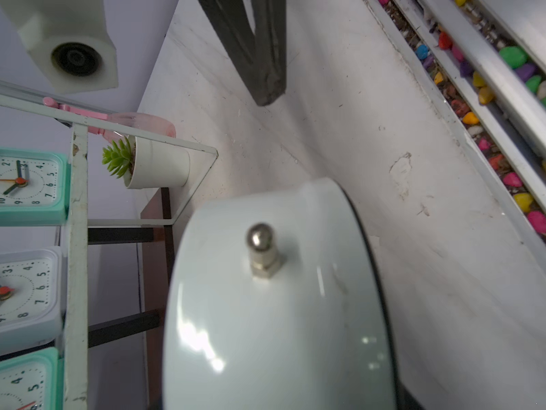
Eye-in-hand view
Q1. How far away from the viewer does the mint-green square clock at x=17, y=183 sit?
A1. Roughly 8.7 inches

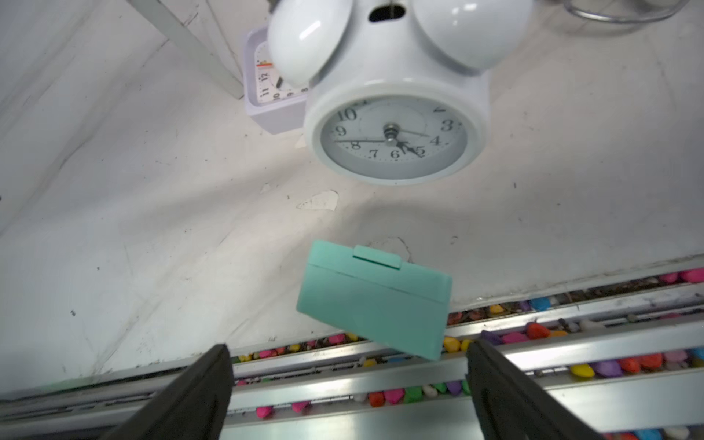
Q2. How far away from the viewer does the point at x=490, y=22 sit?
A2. Roughly 2.7 inches

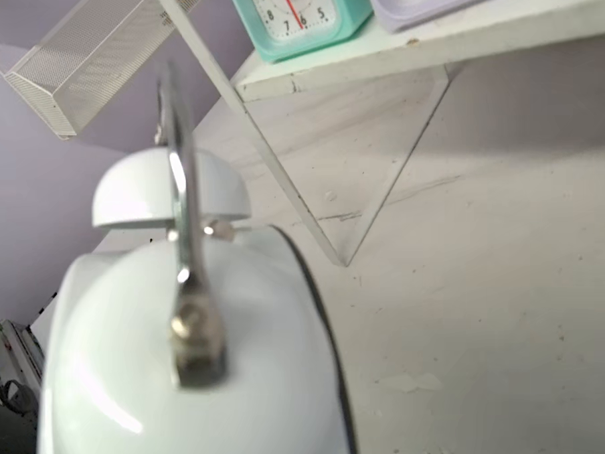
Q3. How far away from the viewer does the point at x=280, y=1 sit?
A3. Roughly 9.2 inches

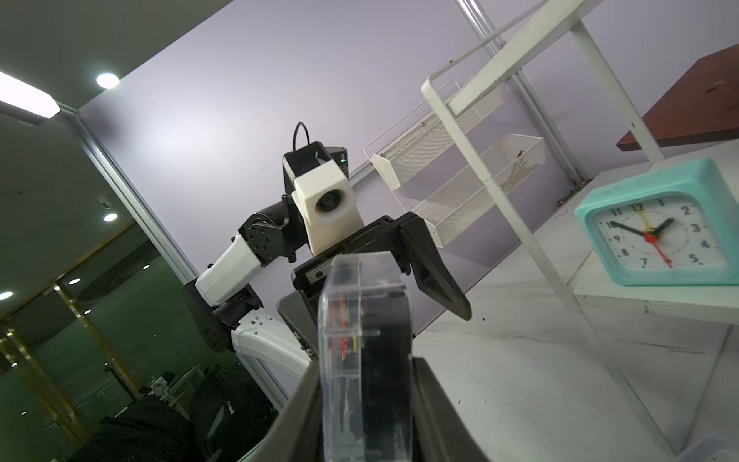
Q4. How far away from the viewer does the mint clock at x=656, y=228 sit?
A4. Roughly 6.1 inches

